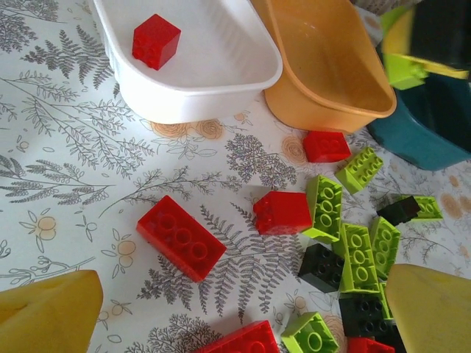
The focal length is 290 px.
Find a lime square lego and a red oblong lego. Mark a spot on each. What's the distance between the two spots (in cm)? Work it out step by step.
Lime square lego: at (306, 334), depth ~ 22.2 cm
Red oblong lego: at (167, 227), depth ~ 21.6 cm
Difference across the image ~ 13.6 cm
Depth difference = 22.2 - 21.6 = 0.6 cm
Distance = sqrt(difference across the image**2 + depth difference**2) = sqrt(13.6**2 + 0.6**2) = 13.6 cm
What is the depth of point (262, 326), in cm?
21.1
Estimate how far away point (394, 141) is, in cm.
38.3
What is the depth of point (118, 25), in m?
0.309
